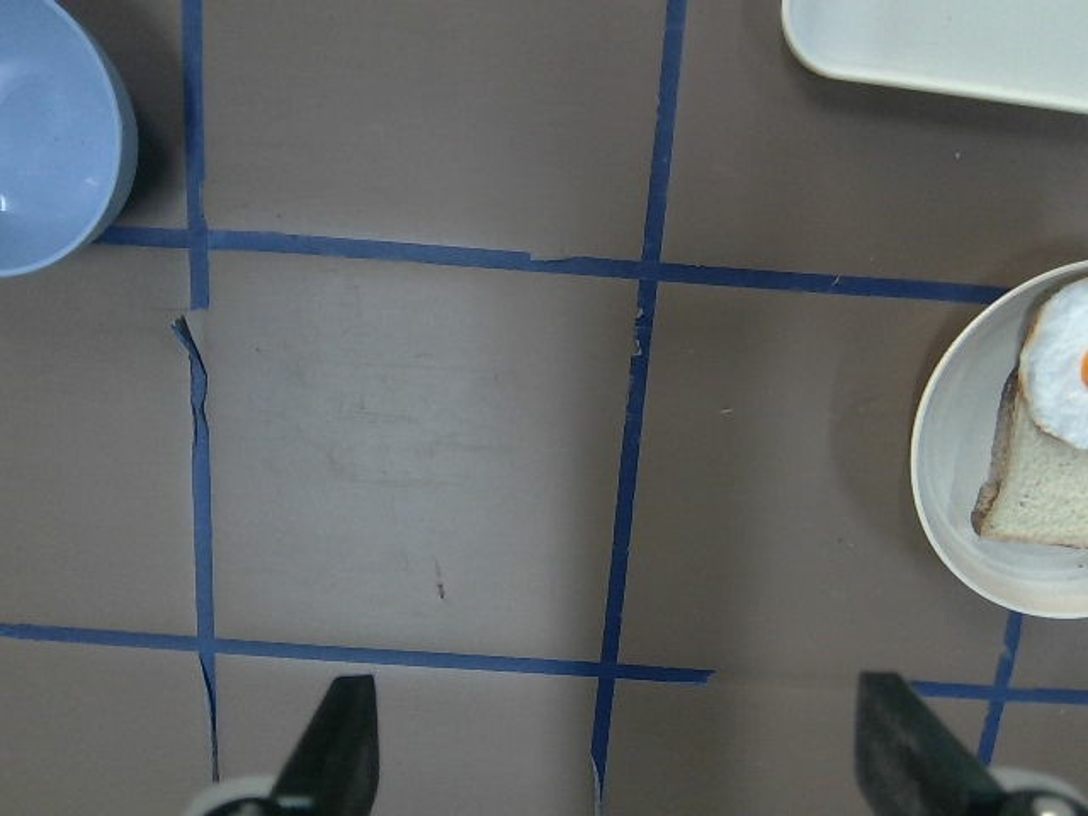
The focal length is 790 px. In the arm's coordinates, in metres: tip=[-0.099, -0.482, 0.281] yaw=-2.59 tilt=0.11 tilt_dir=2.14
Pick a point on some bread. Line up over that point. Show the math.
Bread: at (1032, 497)
Spot straight below the gripper: (569, 403)
Gap right in the image ≈ 0.254 m
Gap up in the image ≈ -0.053 m
Image right, in the arm's axes = (cos(yaw), sin(yaw)) = (cos(-2.59), sin(-2.59)) = (-0.852, -0.524)
Image up, in the arm's axes = (-sin(yaw), cos(yaw)) = (0.524, -0.852)
Move = gap right * image right + gap up * image up = 0.254 * (-0.852, -0.524) + (-0.053) * (0.524, -0.852) = (-0.244, -0.088) m
New position = tip + move = (-0.099, -0.482) + (-0.244, -0.088) = (-0.343, -0.570) m
Length of the move = sqrt((-0.244)^2 + (-0.088)^2) = 0.259 m
Lined up to begin with (within 0.02 m)? 0.259 >= 0.02, so no
